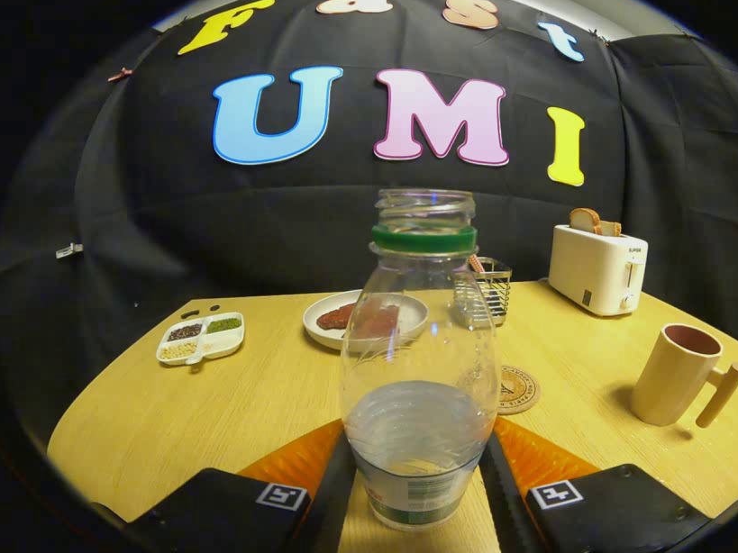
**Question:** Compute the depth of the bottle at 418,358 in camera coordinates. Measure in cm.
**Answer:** about 8.4 centimetres

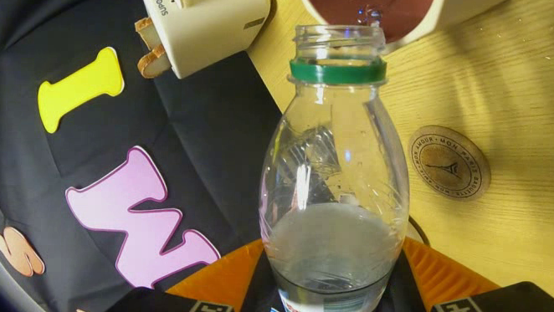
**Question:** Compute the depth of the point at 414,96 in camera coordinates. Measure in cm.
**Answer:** about 22.4 centimetres

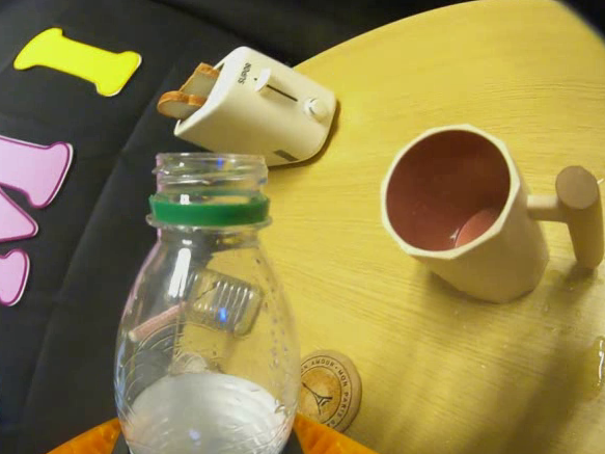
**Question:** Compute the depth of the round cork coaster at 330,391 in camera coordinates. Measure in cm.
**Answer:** about 25.7 centimetres

